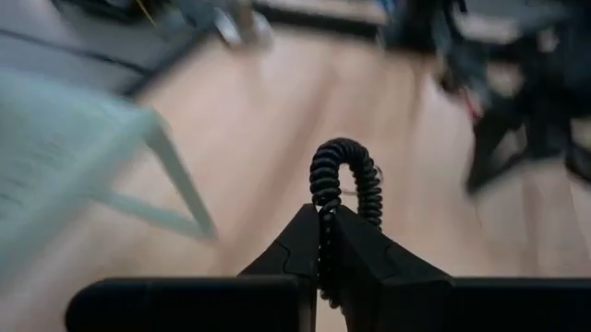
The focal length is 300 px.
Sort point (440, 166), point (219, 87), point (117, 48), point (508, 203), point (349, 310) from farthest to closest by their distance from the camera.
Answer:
point (117, 48) > point (219, 87) > point (440, 166) > point (508, 203) > point (349, 310)

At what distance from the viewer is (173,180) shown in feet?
0.709

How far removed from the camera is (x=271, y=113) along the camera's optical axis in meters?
0.418

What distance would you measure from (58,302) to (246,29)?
0.487m

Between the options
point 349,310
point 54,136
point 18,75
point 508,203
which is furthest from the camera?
point 508,203

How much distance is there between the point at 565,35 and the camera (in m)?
0.255

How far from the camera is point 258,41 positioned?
547 mm

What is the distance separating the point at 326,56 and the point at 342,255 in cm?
49.2

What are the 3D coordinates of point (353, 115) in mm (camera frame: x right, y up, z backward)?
(77, 74, -414)

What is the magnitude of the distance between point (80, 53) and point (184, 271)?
8.543 ft

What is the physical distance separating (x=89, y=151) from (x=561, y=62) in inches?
13.65

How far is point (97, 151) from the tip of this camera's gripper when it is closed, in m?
0.129

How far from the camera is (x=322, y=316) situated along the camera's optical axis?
9.58 inches

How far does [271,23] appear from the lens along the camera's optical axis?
24.10 inches

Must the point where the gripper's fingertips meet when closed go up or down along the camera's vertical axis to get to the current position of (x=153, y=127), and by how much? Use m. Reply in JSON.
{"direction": "up", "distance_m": 0.044}

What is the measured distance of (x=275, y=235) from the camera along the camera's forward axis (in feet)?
0.960

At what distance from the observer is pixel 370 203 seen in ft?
0.379

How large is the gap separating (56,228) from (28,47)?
9.875 feet

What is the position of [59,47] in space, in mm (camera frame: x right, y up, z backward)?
(-1808, 923, -2246)

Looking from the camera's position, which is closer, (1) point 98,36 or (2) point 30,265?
(2) point 30,265

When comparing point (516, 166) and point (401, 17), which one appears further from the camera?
point (401, 17)

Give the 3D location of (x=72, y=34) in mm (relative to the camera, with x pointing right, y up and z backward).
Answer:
(-1805, 1077, -2370)

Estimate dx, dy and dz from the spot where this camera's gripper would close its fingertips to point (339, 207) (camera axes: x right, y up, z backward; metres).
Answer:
(0.004, 0.006, 0.010)

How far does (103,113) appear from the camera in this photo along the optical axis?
0.177 m

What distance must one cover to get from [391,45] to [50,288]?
0.577 m

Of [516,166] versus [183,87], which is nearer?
[516,166]

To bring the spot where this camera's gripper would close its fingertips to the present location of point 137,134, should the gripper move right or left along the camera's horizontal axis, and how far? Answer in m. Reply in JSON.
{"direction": "left", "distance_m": 0.103}
